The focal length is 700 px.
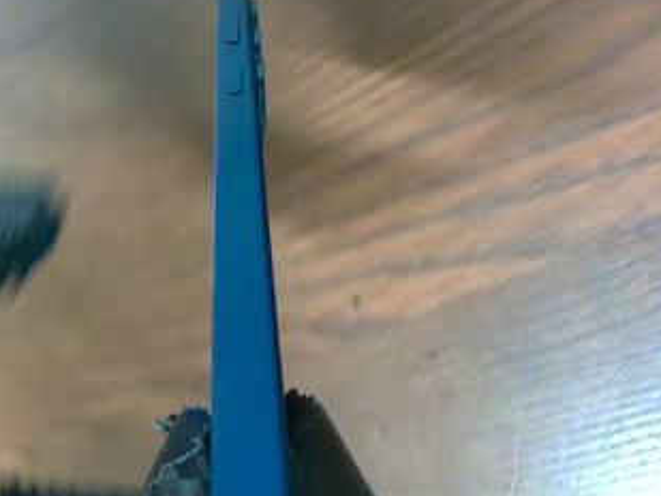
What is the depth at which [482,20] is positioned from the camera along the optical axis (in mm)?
248

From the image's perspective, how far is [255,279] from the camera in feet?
0.296

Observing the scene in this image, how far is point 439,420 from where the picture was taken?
0.901ft

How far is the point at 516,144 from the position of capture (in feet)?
0.812

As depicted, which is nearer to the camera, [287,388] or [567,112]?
[567,112]

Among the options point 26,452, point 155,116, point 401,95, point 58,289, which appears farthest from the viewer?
point 26,452

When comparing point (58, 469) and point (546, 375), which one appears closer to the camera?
point (546, 375)

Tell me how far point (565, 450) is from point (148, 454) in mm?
210

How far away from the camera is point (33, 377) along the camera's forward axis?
16.07 inches

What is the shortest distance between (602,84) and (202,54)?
170 mm

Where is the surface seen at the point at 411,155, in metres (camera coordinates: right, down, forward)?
(0.030, -0.035, 0.267)

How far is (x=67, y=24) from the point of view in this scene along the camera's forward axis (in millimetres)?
358

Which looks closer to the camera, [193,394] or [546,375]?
[546,375]

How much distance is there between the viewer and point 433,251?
0.878 feet

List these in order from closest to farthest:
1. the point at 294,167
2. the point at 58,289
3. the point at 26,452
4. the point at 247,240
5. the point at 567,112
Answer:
the point at 247,240 → the point at 567,112 → the point at 294,167 → the point at 58,289 → the point at 26,452

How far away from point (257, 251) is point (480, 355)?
185 mm

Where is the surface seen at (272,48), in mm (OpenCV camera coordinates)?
(-25, -86, 293)

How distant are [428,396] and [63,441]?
0.781 feet

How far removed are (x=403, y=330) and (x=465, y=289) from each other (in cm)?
3.0

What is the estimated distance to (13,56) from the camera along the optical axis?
386mm

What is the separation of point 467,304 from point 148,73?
0.616ft

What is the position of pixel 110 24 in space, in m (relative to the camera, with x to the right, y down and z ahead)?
(-0.113, -0.115, 0.341)

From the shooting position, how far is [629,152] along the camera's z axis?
0.231m
